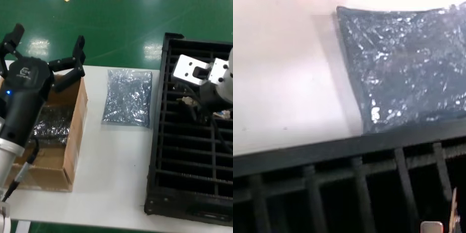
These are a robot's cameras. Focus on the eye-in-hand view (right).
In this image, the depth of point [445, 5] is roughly 543 mm.
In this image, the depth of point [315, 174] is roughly 311 mm.
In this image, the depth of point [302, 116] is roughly 446 mm.
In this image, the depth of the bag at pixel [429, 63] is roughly 485 mm.
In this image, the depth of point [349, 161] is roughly 320 mm.
